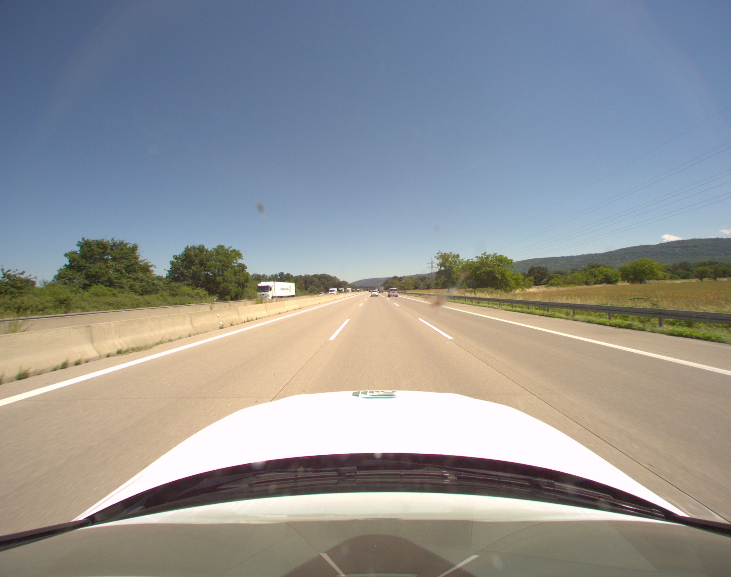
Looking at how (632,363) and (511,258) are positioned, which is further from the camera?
(511,258)

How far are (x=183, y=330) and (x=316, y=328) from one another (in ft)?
15.0

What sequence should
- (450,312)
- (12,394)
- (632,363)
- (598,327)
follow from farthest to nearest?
(450,312) > (598,327) > (632,363) > (12,394)

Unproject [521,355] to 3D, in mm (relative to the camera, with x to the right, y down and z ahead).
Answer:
(3352, 1493, 6064)

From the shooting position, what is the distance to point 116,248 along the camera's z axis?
40.6 meters

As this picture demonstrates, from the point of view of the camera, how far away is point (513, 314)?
15474 millimetres

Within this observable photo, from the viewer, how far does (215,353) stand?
6.95 meters

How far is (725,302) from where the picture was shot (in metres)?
15.9

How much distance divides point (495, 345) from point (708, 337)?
6.08m

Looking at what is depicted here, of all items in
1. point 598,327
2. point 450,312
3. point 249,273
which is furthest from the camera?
point 249,273

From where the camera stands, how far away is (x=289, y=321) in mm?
14199

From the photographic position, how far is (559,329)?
9732 mm

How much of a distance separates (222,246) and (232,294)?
1197 cm

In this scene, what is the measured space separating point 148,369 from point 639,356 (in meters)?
10.3

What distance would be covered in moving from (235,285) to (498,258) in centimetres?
5487

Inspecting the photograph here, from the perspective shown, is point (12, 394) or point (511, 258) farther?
point (511, 258)

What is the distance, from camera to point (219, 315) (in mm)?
11934

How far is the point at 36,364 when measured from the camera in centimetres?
530

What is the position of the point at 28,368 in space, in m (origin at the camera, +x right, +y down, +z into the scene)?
(-6.44, 1.52, 5.15)

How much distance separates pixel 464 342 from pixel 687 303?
19198 mm

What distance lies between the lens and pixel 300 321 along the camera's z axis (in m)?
13.7

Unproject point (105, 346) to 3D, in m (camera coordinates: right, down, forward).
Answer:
(-6.53, 1.44, 6.75)

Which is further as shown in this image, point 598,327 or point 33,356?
point 598,327
